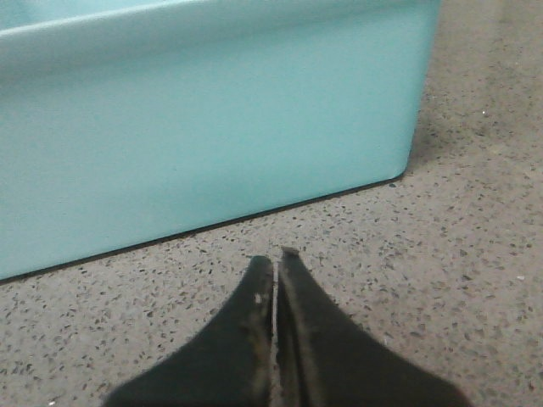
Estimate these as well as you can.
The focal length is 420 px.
[request] What's the camera's distance to the surface at (119,306), in inches?
[reply] About 6.6 inches.
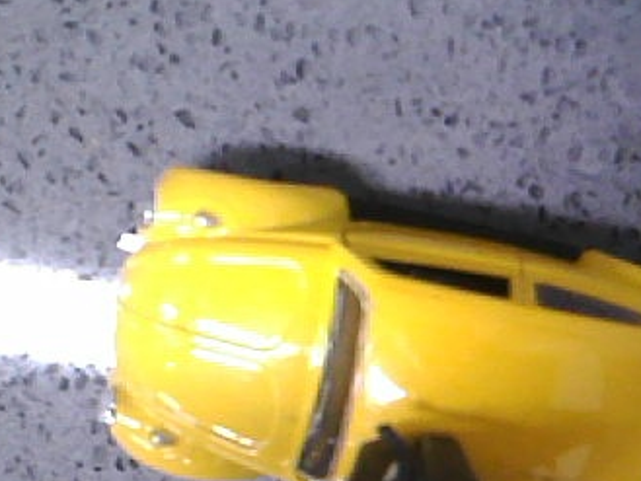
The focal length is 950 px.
[request] What's the camera's distance to the surface at (217,328), in inches?
[reply] About 5.3 inches.
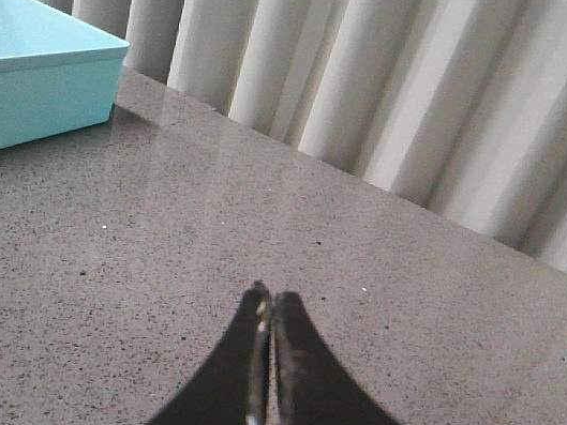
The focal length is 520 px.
[request] What's the camera's distance to the surface at (23,8), in inches?
[reply] About 25.6 inches.
